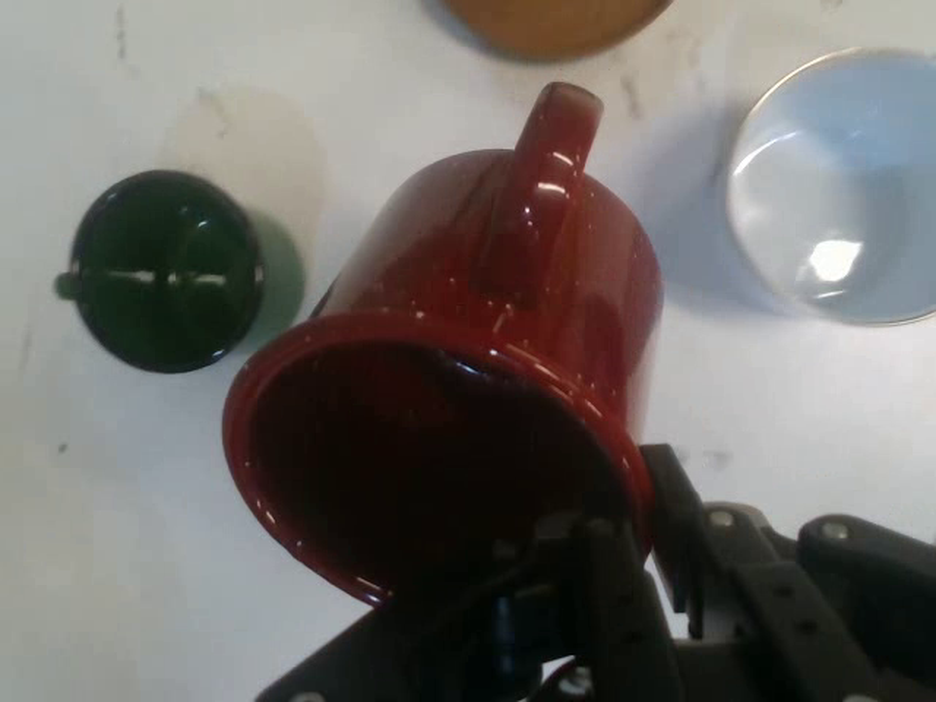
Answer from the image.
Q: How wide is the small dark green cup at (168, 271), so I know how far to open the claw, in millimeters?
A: 87 millimeters.
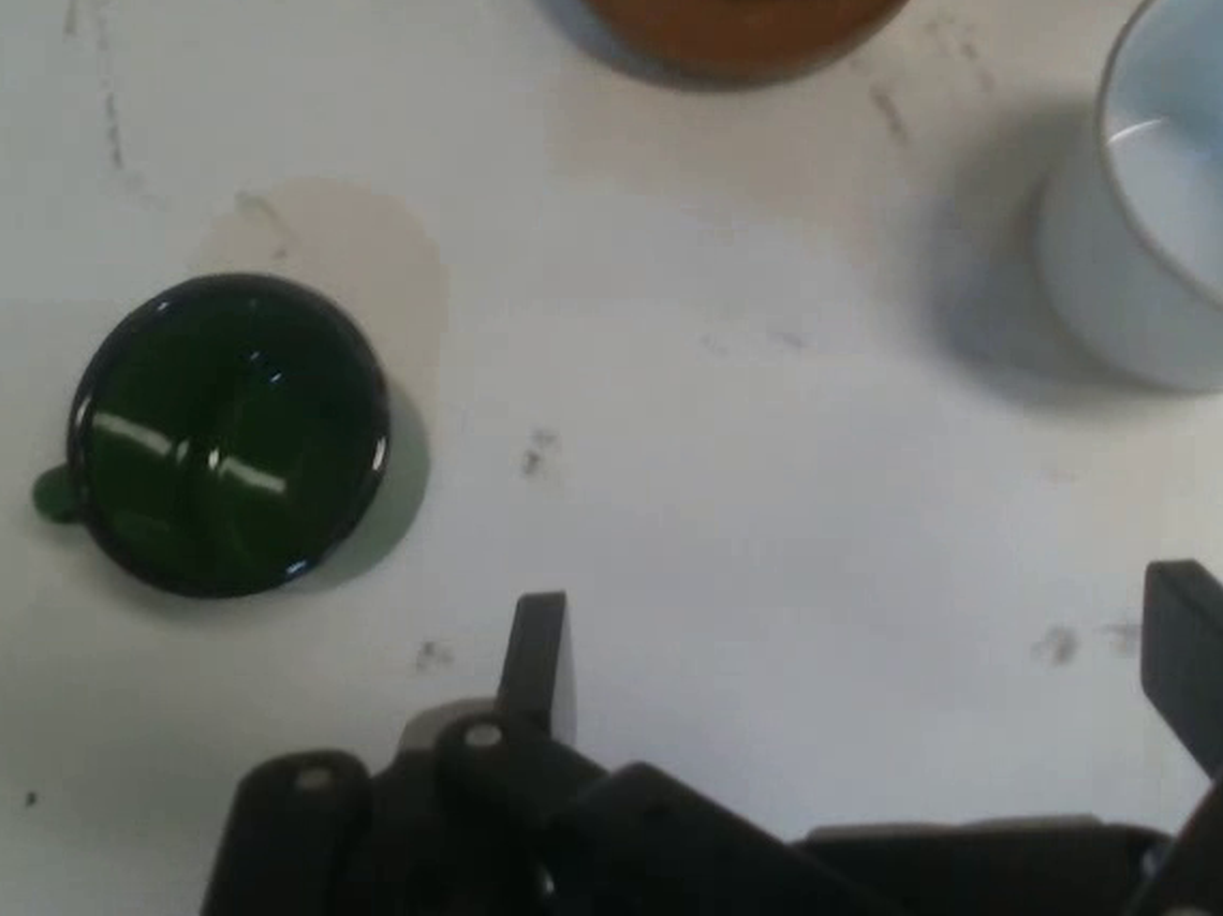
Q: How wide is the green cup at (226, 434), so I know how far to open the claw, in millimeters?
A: 87 millimeters.
